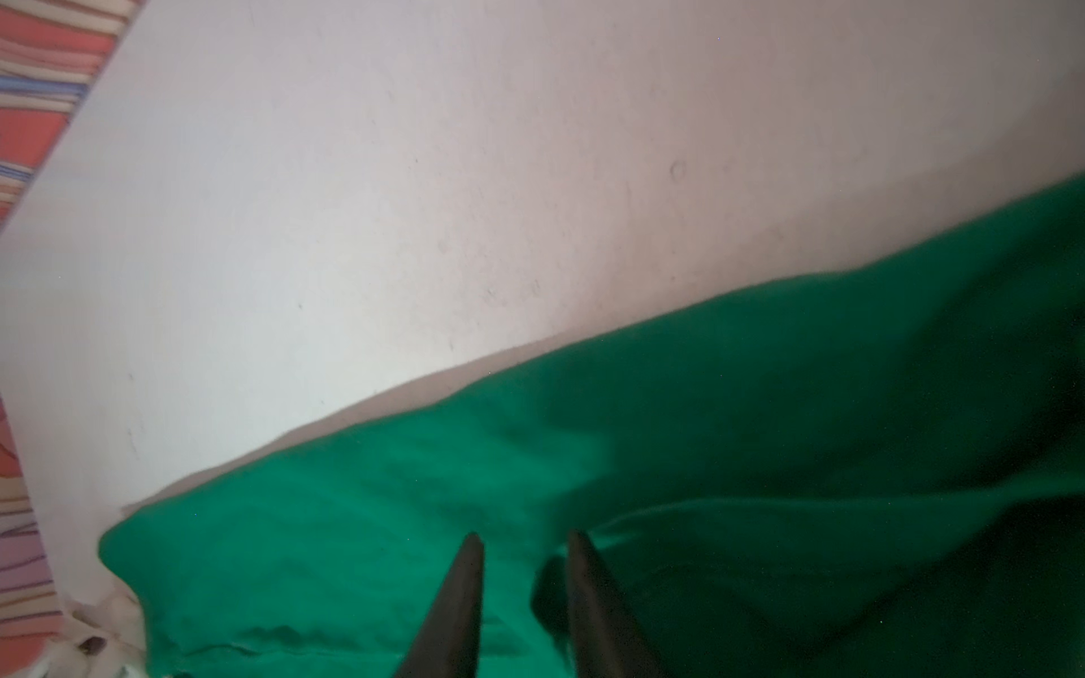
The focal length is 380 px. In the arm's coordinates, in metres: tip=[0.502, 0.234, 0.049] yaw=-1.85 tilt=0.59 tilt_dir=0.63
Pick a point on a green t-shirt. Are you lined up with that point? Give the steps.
Green t-shirt: at (808, 450)
Going straight down, the gripper lands at: (558, 500)
Gap right in the image ≈ 0.062 m
Gap up in the image ≈ 0.027 m
Image right, in the arm's axes = (cos(yaw), sin(yaw)) = (cos(-1.85), sin(-1.85)) = (-0.276, -0.961)
Image up, in the arm's axes = (-sin(yaw), cos(yaw)) = (0.961, -0.276)
Move = gap right · image right + gap up · image up = 0.062 · (-0.276, -0.961) + 0.027 · (0.961, -0.276) = (0.009, -0.067) m
Goal = tip + move = (0.502, 0.234) + (0.009, -0.067) = (0.511, 0.167) m
Length of the move = √(0.009² + (-0.067)²) = 0.068 m
Lined up (within 0.02 m)? 0.068 ≥ 0.02, so no
